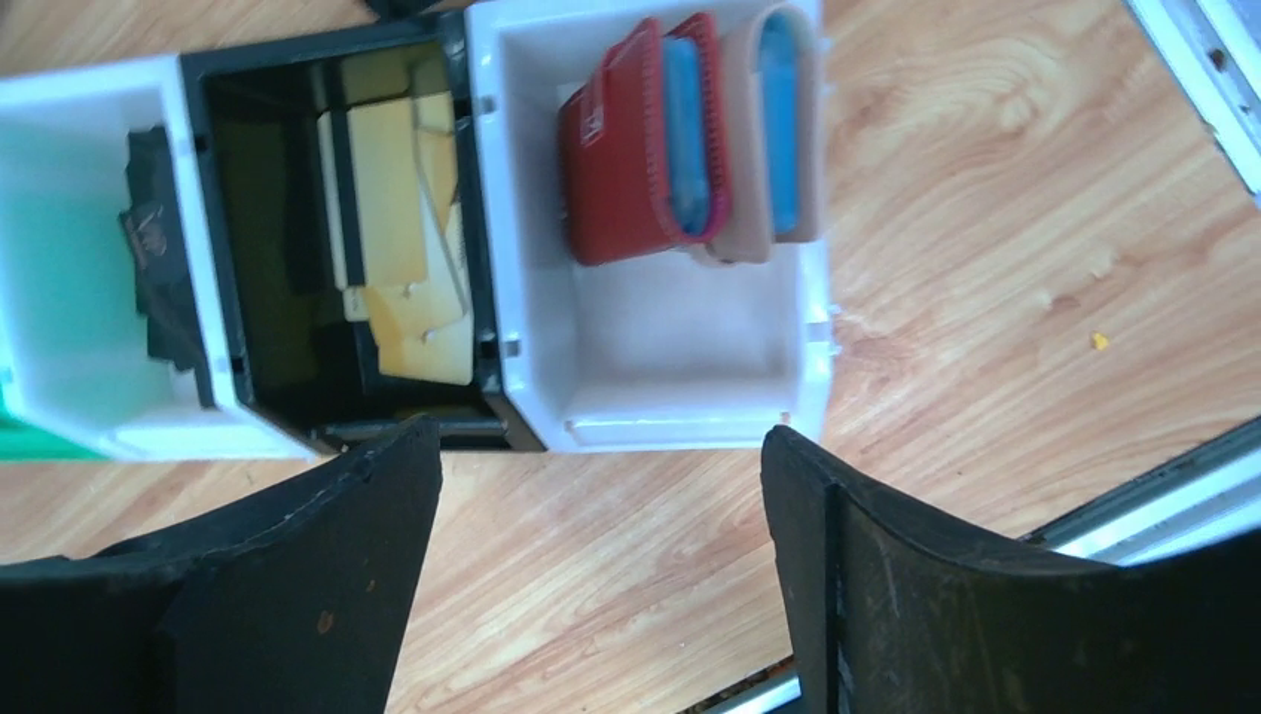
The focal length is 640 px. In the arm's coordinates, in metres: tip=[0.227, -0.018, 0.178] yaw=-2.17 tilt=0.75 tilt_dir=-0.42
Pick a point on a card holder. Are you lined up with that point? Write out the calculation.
Card holder: pixel (742, 244)
Where the gripper would land if it went straight down: (671, 344)
Gap right in the image ~ 0.033 m
Gap up in the image ~ 0.046 m
Image right, in the arm's axes = (cos(yaw), sin(yaw)) = (cos(-2.17), sin(-2.17)) = (-0.564, -0.826)
Image up, in the arm's axes = (-sin(yaw), cos(yaw)) = (0.826, -0.564)
Move = gap right * image right + gap up * image up = 0.033 * (-0.564, -0.826) + 0.046 * (0.826, -0.564) = (0.019, -0.053) m
New position = tip + move = (0.227, -0.018) + (0.019, -0.053) = (0.246, -0.071) m
Length of the move = sqrt(0.019**2 + (-0.053)**2) = 0.056 m
Lined up (within 0.02 m)? 0.056 >= 0.02, so no
